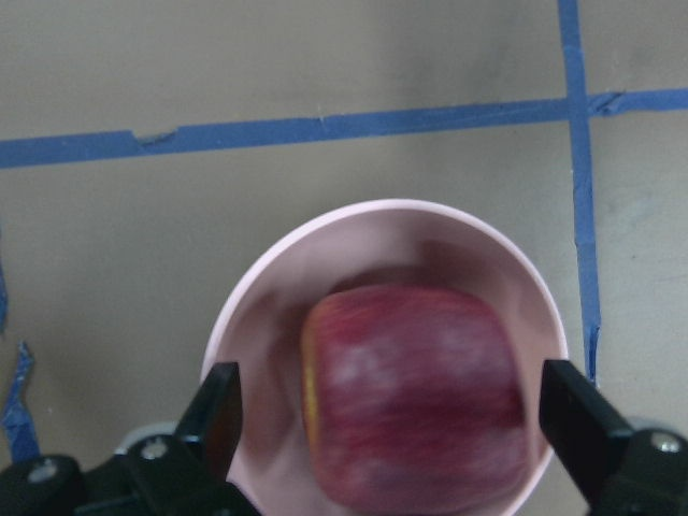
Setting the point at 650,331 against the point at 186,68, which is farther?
the point at 650,331

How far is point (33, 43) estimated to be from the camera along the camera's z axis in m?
0.180

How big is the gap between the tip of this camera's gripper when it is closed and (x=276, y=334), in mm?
50

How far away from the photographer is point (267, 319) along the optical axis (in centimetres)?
18.1

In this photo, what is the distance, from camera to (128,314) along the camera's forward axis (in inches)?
7.60

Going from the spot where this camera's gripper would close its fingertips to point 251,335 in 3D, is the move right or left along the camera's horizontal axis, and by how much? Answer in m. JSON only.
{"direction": "left", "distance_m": 0.047}

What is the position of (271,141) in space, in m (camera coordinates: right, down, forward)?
(-0.032, -0.046, 0.200)

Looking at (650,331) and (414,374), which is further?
(650,331)

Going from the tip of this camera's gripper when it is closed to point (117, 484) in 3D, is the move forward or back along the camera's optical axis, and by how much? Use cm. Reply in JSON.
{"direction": "back", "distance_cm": 6.6}

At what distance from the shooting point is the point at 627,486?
8.3 centimetres

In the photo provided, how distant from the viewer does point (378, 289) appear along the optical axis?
0.162 meters

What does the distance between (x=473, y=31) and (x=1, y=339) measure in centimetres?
22.3

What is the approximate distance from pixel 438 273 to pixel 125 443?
138 mm

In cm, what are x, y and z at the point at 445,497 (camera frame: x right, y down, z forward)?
(2.7, 7.1, 14.9)

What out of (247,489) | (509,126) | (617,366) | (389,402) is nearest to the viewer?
(389,402)

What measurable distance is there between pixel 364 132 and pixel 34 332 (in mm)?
148

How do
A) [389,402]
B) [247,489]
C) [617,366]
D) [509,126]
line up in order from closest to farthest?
[389,402] → [247,489] → [509,126] → [617,366]

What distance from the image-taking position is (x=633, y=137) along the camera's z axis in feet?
0.770

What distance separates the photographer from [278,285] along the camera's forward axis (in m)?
0.177

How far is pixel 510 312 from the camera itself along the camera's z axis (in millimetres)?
194

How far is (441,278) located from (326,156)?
68 millimetres

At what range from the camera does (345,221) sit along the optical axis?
0.178 meters

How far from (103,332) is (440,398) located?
129mm

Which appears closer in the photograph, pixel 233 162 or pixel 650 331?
pixel 233 162

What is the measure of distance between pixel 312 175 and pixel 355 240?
0.120ft

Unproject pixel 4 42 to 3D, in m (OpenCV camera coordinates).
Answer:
(-0.124, -0.076, 0.178)

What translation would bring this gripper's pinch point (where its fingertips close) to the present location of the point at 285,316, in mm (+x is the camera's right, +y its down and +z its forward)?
(-36, -16, 28)
